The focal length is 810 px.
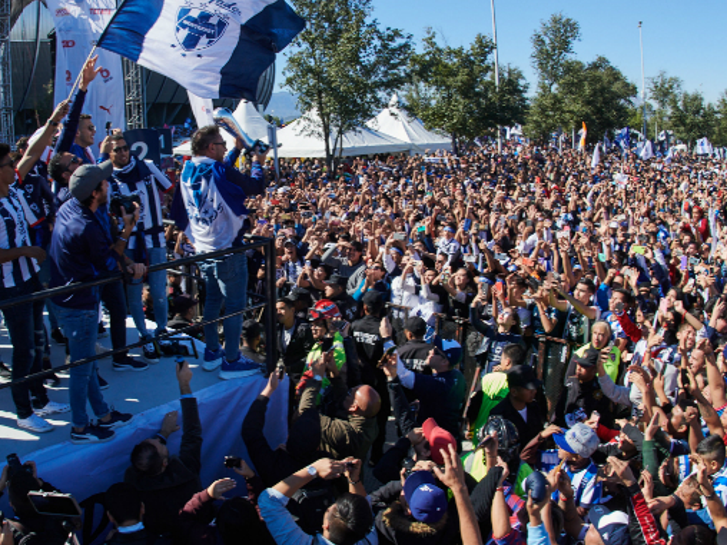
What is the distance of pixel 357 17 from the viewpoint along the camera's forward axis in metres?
29.1

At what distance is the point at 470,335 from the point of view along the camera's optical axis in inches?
270

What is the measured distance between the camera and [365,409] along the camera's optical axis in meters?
4.77

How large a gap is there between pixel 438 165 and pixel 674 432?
2792cm

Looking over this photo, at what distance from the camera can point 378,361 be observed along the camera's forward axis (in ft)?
20.1

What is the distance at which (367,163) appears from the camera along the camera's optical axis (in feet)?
117

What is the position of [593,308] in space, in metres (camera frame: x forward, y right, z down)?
(7.70, 2.09, 0.33)

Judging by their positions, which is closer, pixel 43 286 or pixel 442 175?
pixel 43 286

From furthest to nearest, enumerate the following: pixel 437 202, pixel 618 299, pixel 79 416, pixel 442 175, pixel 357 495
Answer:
pixel 442 175 → pixel 437 202 → pixel 618 299 → pixel 79 416 → pixel 357 495

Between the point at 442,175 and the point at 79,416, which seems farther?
the point at 442,175

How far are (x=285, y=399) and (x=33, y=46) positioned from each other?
33.6m

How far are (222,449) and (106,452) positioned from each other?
3.34ft

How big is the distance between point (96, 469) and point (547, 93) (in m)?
47.0

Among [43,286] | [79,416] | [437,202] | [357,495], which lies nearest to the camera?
[357,495]

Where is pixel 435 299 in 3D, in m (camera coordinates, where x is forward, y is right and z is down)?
(7.76, 0.67, 0.25)

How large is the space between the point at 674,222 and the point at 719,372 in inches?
414

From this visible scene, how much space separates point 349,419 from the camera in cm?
481

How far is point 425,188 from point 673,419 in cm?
1695

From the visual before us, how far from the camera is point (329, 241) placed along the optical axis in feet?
36.5

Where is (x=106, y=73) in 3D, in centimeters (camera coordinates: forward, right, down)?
(1435, -466, -361)

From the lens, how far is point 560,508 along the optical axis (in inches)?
165

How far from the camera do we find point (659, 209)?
1808cm

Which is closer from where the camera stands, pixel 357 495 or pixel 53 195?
pixel 357 495
